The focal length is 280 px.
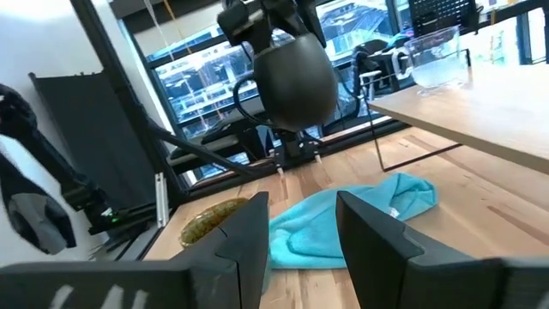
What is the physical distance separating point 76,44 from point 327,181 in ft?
12.603

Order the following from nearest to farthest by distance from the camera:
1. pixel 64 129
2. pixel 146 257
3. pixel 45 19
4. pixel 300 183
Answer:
pixel 146 257, pixel 300 183, pixel 64 129, pixel 45 19

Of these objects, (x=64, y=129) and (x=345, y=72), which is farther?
(x=345, y=72)

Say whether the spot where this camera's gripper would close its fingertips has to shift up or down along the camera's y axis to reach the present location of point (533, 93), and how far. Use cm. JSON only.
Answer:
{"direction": "up", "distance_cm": 8.6}

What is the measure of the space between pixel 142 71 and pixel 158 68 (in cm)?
19.0

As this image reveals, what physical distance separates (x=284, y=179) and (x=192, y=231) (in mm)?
369

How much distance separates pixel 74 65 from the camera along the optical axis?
10.149 ft

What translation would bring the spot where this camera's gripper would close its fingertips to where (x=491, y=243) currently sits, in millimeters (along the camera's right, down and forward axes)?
(235, 84, 210)

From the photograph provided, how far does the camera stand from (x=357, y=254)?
0.279ft

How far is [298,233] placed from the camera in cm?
43.3

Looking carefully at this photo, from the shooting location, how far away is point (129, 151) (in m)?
3.024

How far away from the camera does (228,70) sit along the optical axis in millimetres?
3508

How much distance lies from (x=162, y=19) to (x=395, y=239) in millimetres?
3902

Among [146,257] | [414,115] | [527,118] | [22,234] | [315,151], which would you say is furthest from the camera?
[22,234]

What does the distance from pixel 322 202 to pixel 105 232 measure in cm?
71.0

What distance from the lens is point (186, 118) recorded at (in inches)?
143.33

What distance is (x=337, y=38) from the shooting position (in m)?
3.398

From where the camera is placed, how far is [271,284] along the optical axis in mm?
376

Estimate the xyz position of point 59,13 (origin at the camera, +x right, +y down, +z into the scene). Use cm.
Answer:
(-249.6, -160.2, 311.6)

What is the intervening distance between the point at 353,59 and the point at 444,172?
10.299ft

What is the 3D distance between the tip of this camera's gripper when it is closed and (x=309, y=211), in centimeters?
37.1

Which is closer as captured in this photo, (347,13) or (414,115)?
(414,115)

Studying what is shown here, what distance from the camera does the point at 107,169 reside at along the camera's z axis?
2.812m

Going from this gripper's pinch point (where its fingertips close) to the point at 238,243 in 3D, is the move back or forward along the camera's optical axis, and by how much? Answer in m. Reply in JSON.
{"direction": "back", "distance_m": 0.045}

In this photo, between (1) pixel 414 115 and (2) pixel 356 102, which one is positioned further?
(2) pixel 356 102

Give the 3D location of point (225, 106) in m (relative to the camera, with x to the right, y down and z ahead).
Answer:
(-0.706, -0.622, 3.614)

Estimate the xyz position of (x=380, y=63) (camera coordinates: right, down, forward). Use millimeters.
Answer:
(1069, -970, 2930)
